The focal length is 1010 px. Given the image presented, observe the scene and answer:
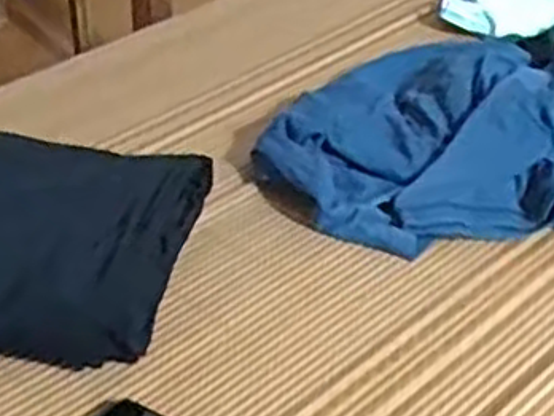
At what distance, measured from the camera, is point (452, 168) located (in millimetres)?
841

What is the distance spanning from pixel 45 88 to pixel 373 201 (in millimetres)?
361

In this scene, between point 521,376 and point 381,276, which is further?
point 381,276

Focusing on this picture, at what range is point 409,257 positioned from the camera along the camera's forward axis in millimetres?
776

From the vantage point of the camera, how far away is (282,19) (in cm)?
111.6

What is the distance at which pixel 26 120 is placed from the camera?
943mm

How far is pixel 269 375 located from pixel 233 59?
48.8 centimetres

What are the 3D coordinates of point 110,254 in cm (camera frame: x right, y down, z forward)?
(-10.9, 3.1, 65.8)

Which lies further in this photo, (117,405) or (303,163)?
(303,163)

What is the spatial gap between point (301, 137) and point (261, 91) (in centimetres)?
13.4

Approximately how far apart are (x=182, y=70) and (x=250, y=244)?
0.33 meters

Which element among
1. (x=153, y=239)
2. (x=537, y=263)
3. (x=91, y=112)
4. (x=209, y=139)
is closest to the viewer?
(x=153, y=239)

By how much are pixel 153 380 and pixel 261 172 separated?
0.26 meters

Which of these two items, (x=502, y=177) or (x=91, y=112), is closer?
(x=502, y=177)

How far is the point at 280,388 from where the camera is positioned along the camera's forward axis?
2.116ft

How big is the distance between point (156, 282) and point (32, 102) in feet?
1.14

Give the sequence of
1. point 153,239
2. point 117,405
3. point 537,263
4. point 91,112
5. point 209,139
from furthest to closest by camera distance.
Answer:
point 91,112 > point 209,139 > point 537,263 > point 153,239 > point 117,405

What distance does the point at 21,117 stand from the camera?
0.94 m

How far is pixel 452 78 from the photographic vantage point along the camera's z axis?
911mm

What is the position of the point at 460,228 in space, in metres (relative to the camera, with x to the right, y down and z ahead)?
(0.139, 0.015, 0.799)

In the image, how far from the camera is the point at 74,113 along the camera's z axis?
0.97 metres

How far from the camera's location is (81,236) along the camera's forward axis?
0.67m

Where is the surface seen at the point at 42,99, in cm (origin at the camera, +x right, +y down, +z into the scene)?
(-22.8, -10.5, 96.1)
